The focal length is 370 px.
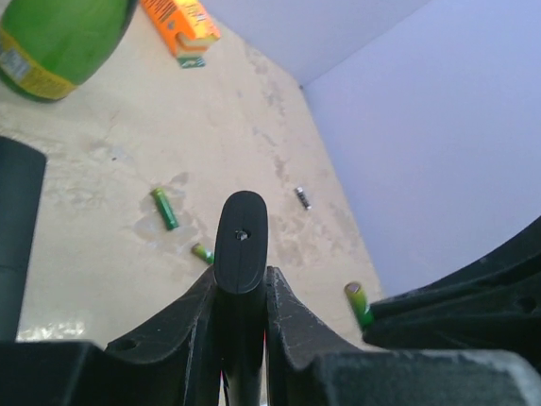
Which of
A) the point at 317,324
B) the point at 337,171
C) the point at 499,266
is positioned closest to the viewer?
the point at 317,324

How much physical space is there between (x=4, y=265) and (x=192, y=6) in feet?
1.410

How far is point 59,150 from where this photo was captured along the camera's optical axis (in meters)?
0.294

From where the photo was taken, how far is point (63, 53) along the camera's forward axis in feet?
0.863

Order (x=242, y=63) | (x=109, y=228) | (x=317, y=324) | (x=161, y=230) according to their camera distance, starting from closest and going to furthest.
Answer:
(x=317, y=324)
(x=109, y=228)
(x=161, y=230)
(x=242, y=63)

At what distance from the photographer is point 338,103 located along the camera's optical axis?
95.0 cm

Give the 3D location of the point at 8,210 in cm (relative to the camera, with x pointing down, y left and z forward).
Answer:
(0.5, 16.8, 23.0)

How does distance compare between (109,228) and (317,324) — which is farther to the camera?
(109,228)

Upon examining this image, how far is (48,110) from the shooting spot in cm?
30.3

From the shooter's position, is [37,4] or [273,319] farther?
[37,4]

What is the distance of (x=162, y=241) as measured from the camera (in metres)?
0.344

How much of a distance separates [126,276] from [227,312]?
0.221 metres

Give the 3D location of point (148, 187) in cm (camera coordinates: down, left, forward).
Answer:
(-1.5, 12.0, 35.9)

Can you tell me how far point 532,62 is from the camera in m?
0.730

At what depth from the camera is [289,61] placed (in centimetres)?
89.4

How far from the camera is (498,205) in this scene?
73.5 centimetres

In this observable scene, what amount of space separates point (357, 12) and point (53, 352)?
91.6 cm

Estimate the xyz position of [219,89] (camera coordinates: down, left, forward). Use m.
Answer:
(-0.177, 0.080, 0.578)

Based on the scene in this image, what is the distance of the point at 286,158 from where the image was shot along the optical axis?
2.222 feet

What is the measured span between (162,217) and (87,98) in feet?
0.433

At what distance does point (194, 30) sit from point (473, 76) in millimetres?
610

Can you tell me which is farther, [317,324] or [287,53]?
[287,53]

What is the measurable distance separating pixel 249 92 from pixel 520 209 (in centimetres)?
56.7
